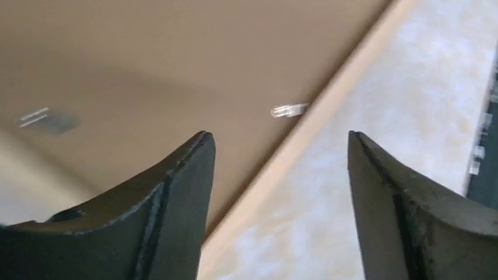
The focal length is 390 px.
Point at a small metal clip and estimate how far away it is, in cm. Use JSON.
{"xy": [289, 110], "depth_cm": 27.6}
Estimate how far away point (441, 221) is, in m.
0.069
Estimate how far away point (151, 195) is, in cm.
8.7
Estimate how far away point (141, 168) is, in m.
0.230
